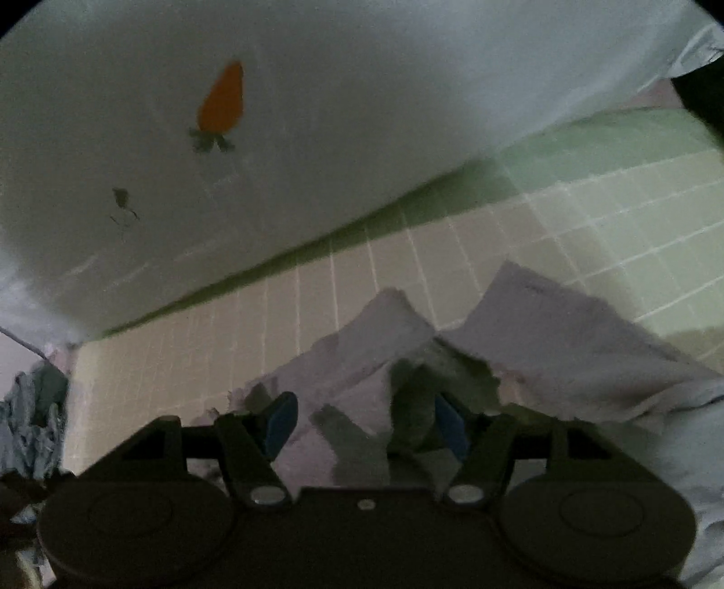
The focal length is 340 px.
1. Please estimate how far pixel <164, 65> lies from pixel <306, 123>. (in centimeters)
Roughly 12.3 centimeters
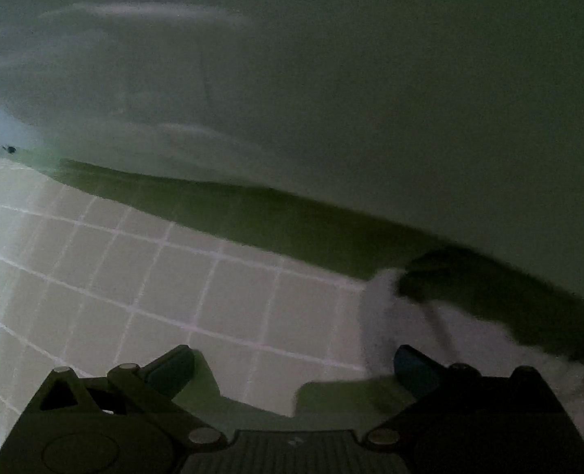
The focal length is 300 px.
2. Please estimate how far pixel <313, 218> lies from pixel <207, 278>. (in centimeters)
Roughly 7.9 centimeters
